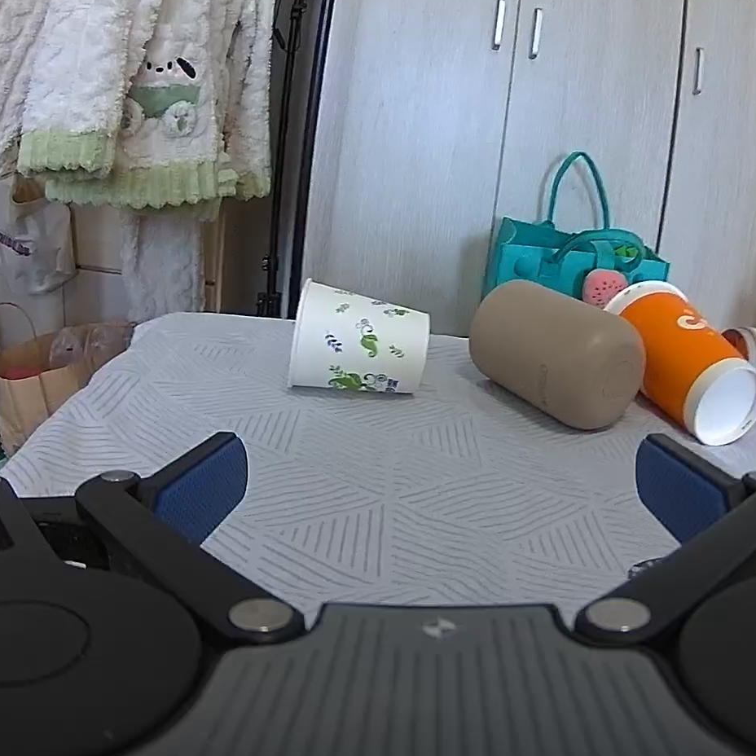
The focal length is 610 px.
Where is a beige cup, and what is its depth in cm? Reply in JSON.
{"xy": [556, 350], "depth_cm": 35.9}
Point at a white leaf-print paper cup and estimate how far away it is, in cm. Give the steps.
Pixel: (348, 340)
Opposite edges: (294, 332), (426, 348)
Apparent size = √((426 − 294)² + (348 − 332)²) = 133 px
Actual size ≈ 7.8 cm
Depth = focal length × actual size / apparent size = 610 × 7.8 / 133 = 35.8 cm
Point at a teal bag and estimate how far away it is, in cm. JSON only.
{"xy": [542, 255], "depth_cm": 92.8}
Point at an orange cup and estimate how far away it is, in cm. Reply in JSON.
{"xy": [701, 380], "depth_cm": 35.6}
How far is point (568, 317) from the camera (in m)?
0.38
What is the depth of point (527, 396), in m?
0.38
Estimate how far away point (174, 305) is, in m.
1.04
